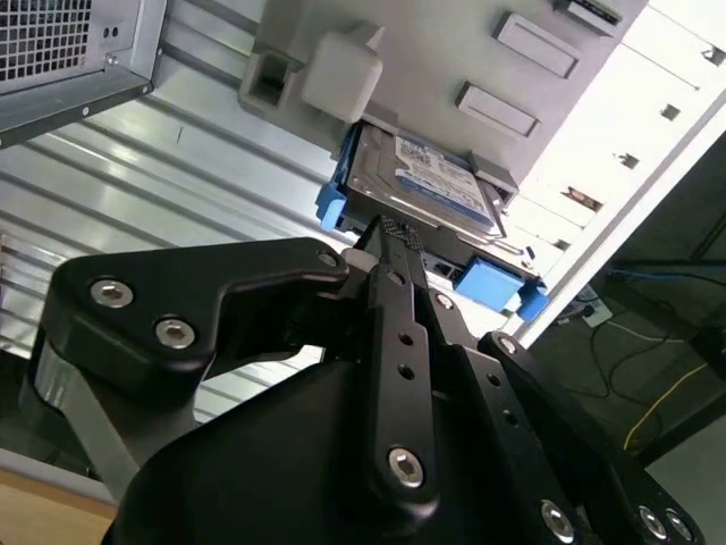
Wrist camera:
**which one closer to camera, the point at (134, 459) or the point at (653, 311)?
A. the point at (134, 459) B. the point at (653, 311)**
A.

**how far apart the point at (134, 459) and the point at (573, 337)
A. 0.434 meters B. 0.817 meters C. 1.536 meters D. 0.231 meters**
C.

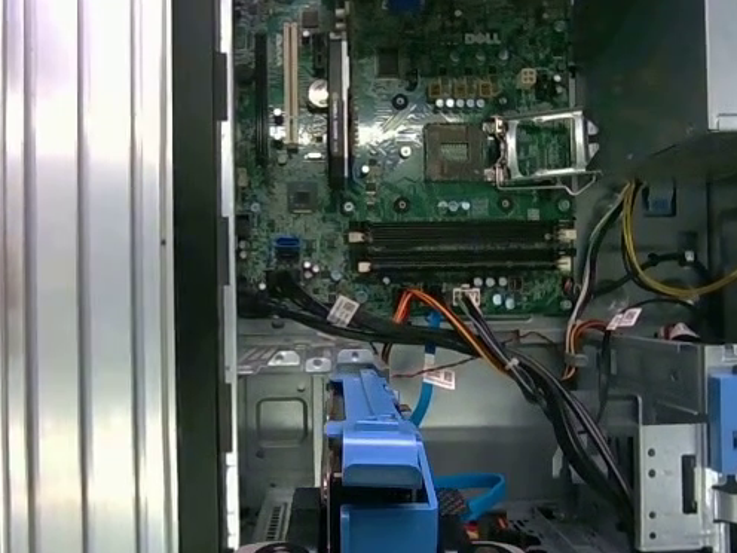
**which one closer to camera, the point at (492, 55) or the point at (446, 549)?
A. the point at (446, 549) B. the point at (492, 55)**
A.

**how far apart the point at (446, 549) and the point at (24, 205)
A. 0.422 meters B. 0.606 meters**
A.

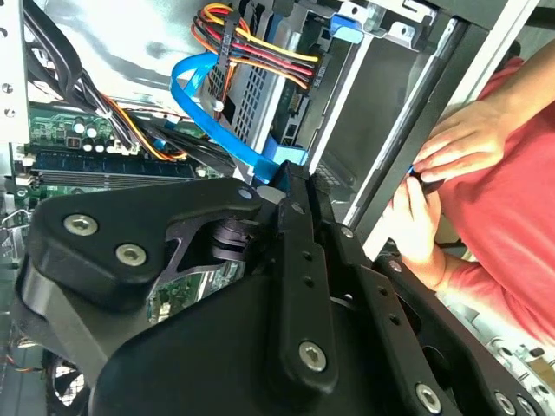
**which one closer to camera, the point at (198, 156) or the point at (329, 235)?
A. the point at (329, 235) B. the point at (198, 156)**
A.

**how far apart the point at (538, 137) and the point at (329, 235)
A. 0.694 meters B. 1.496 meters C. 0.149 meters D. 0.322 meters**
A.

